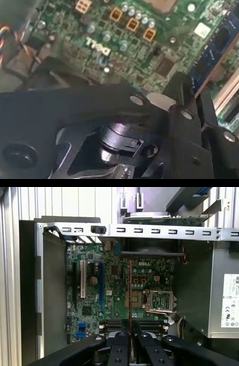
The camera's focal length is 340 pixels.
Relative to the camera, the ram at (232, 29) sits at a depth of 13.6 cm.
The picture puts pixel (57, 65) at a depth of 30.1 cm.
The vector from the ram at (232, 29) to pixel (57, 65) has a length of 19.2 cm.
